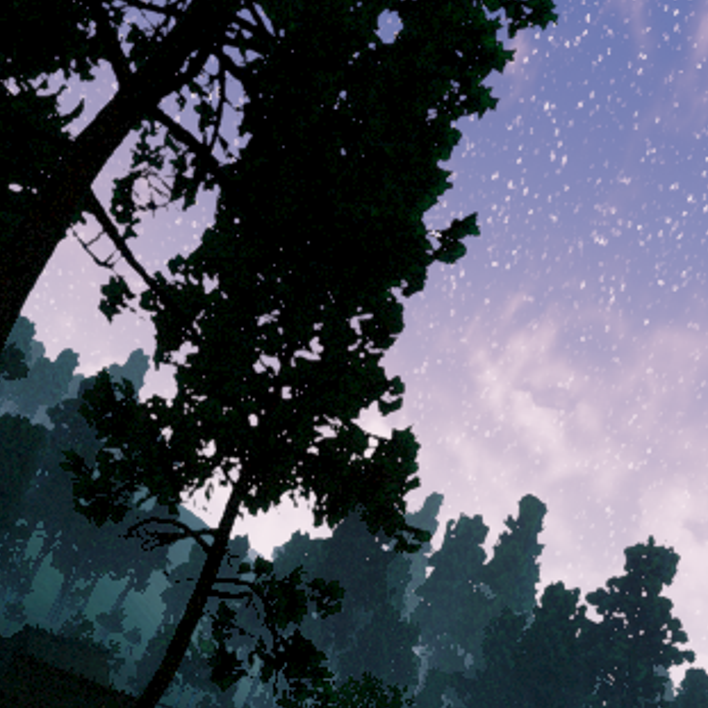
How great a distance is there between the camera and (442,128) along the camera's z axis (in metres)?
15.9

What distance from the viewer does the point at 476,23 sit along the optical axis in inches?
533

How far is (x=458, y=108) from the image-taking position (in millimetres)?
14190

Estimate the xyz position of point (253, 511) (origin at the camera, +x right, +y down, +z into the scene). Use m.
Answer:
(-2.82, 4.36, 19.36)

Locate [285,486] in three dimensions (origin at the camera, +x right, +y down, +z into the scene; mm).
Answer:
(-1760, 3318, 17590)

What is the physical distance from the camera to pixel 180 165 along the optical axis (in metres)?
23.6

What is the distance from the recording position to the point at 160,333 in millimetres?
21148

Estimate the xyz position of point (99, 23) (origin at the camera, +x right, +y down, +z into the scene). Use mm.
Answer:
(-5229, -6462, 15481)

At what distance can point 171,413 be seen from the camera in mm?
20999

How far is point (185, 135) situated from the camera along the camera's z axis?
16.7 meters

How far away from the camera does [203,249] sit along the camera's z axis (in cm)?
2214

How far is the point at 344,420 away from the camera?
19.4 meters
